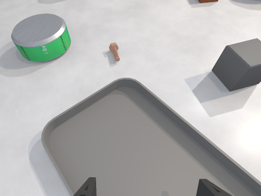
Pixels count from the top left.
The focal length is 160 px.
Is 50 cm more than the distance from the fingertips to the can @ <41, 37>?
Yes.
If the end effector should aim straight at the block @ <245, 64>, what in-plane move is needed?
Right: 11.7 cm and up: 7.9 cm.
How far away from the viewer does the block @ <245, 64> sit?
17.0 cm.
